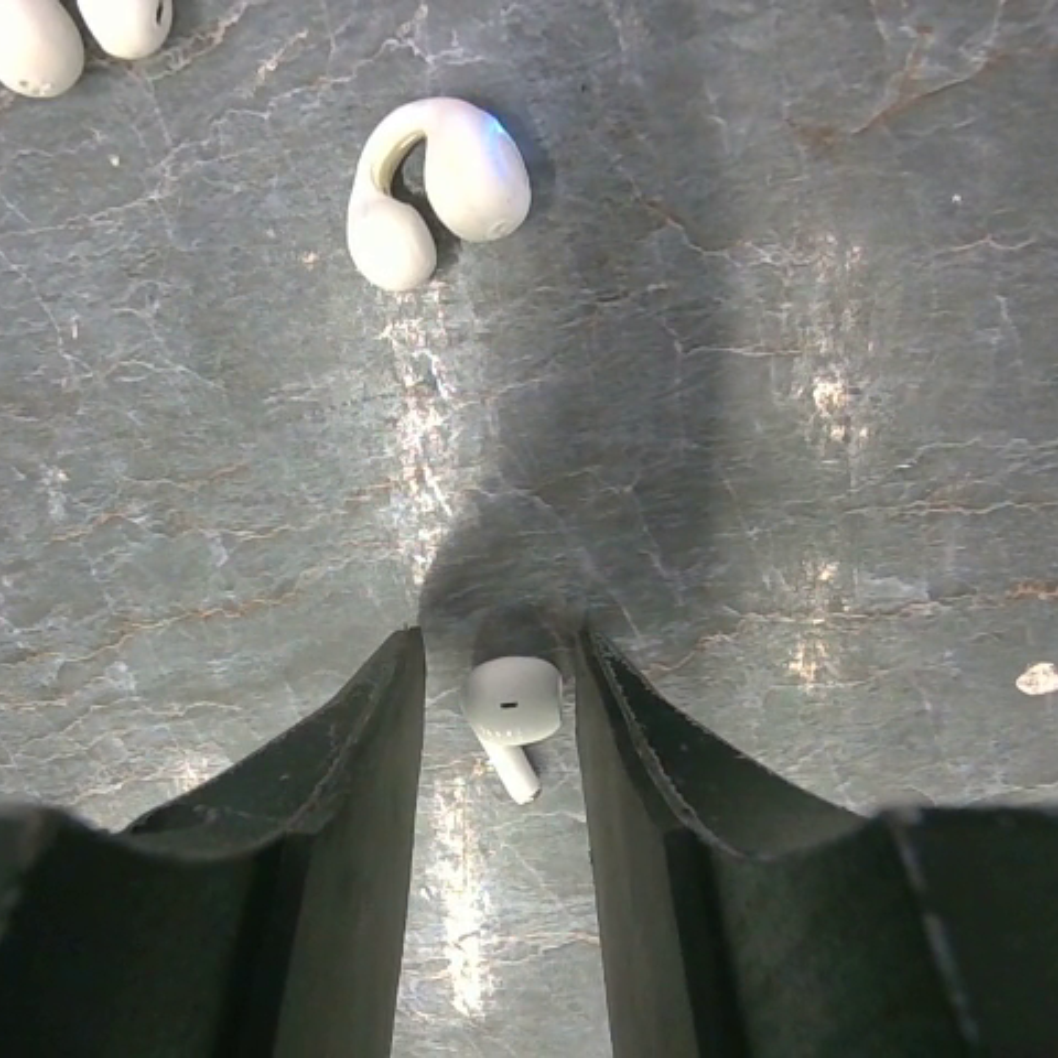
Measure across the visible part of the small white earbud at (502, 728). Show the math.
Actual span ~ 1.5 cm
Edge pixels: (473, 726), (554, 732)
Span in pixels = sqrt((554 - 473)**2 + (732 - 726)**2) = 81 px
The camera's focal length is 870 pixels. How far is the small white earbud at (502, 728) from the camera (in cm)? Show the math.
Depth = focal length * actual span / span in pixels = 870 * 1.5 / 81 = 16.1 cm
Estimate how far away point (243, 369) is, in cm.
14.3
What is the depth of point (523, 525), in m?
0.145
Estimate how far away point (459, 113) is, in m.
0.114
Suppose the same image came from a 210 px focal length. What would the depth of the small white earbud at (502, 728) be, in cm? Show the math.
Depth = focal length * actual span / span in pixels = 210 * 1.5 / 81 = 3.9 cm
